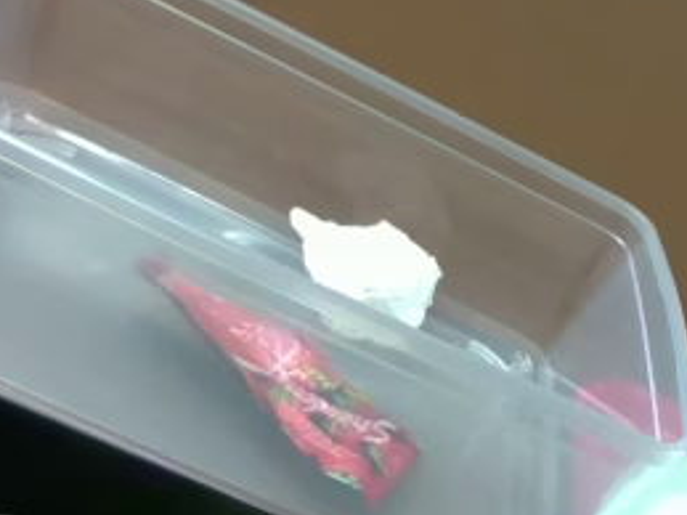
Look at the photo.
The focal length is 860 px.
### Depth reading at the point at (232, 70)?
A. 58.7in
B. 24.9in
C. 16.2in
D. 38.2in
C.

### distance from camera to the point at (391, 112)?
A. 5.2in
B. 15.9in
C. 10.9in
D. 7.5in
B.

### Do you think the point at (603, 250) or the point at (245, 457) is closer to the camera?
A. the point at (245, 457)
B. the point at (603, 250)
A.

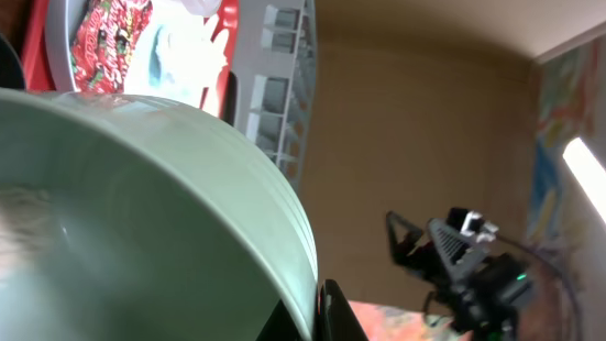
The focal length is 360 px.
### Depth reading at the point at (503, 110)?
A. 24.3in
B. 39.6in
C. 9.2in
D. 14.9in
B.

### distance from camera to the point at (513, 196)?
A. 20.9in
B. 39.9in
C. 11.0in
B.

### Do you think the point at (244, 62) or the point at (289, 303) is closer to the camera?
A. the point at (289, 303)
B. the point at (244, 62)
A.

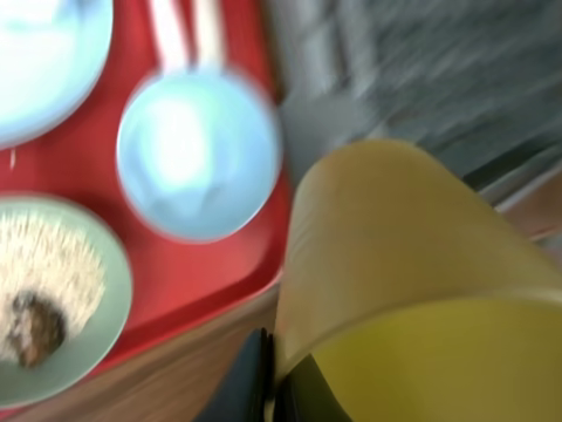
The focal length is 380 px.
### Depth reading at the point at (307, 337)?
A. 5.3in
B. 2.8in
B.

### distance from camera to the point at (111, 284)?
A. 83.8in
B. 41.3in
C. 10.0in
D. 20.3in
C.

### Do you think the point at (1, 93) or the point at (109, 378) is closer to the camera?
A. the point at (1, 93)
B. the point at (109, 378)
A.

